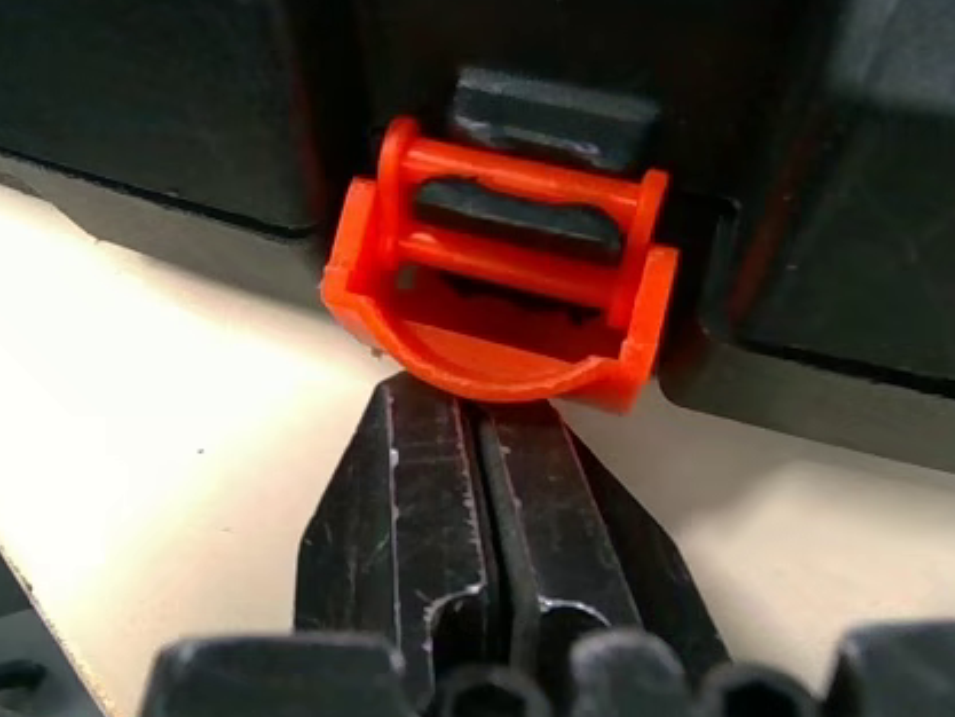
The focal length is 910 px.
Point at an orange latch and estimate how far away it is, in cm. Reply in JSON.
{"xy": [495, 262], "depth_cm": 7.6}
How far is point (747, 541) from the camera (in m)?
0.102
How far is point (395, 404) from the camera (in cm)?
9.3
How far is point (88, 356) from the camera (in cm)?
12.1
